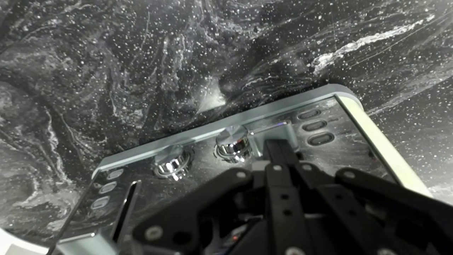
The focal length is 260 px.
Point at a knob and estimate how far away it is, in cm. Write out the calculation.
Location: (172, 158)
Edge pixels: (154, 159), (188, 164)
Size in the image = sqrt((188 - 154)**2 + (164 - 159)**2) = 34 px
True size ~ 2.8 cm
Distance from the camera = focal length * true size / size in the image = 260 * 2.8 / 34 = 21.4 cm
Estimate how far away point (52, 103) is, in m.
0.246
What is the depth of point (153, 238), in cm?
8.3
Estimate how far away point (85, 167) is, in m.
0.283
